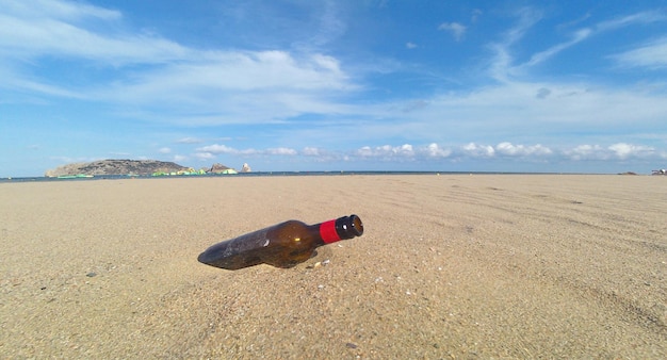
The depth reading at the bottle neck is 451 mm.
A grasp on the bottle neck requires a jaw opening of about 27 mm.
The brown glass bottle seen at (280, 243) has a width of 60 mm.
